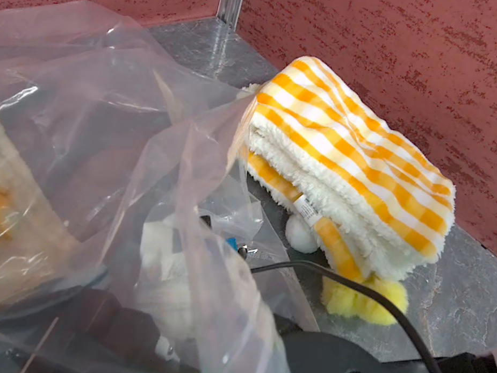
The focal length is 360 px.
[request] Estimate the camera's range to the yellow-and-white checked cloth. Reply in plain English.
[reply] The range from the camera to the yellow-and-white checked cloth is 372 millimeters.
